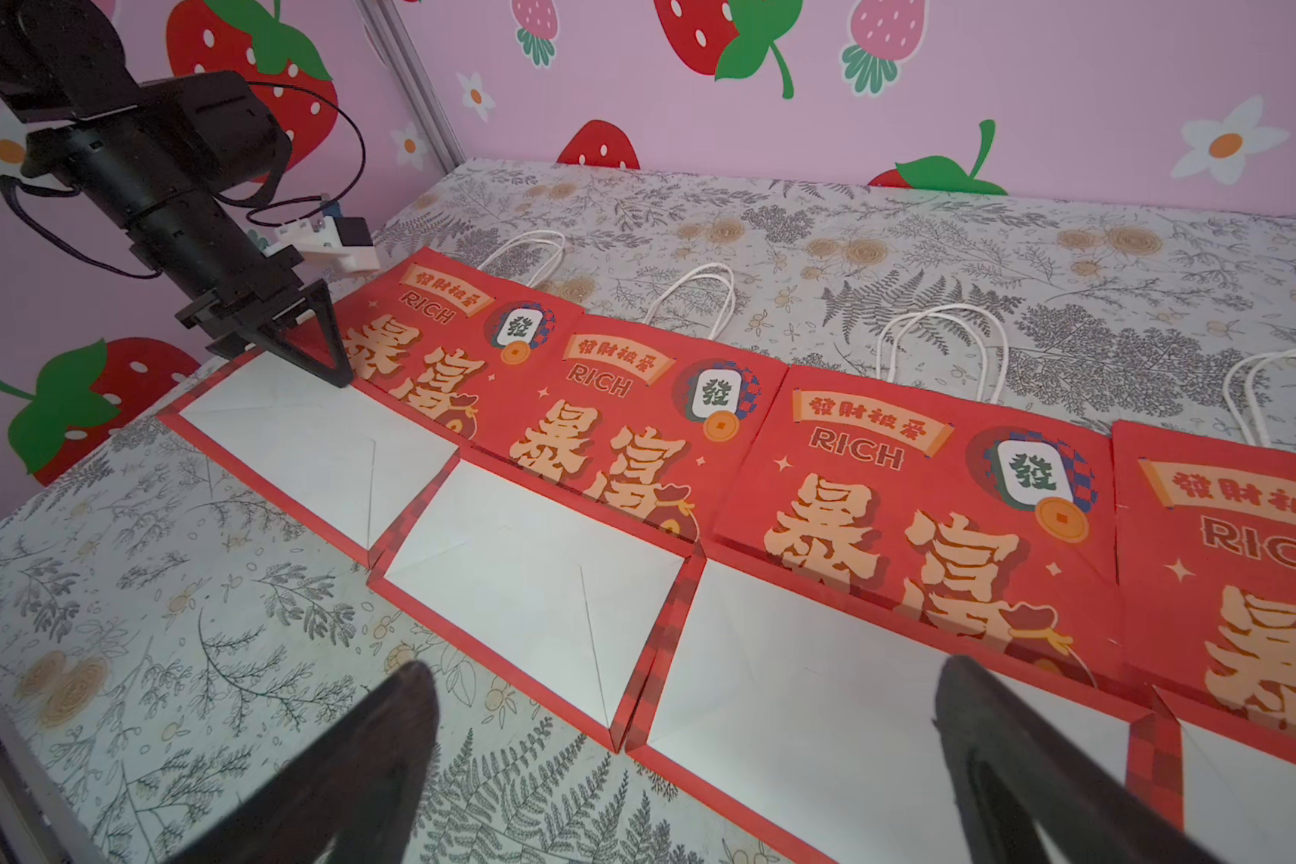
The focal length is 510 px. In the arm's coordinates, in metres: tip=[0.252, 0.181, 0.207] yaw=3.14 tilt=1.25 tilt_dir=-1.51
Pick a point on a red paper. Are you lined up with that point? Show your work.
Red paper: pixel (1268, 557)
Spot straight below the gripper: (761, 839)
Offset right in the image ≈ 0.273 m
Offset up in the image ≈ 0.102 m
Image right, in the arm's axes = (cos(yaw), sin(yaw)) = (cos(3.14), sin(3.14)) = (-1.000, 0.002)
Image up, in the arm's axes = (-sin(yaw), cos(yaw)) = (-0.002, -1.000)
Move = offset right × image right + offset up × image up = 0.273 × (-1.000, 0.002) + 0.102 × (-0.002, -1.000) = (-0.273, -0.101) m
New position = tip + move = (0.252, 0.181) + (-0.273, -0.101) = (-0.021, 0.080) m
Length of the move = √((-0.273)² + (-0.101)²) = 0.291 m
Lined up (within 0.02 m)? 0.291 ≥ 0.02, so no
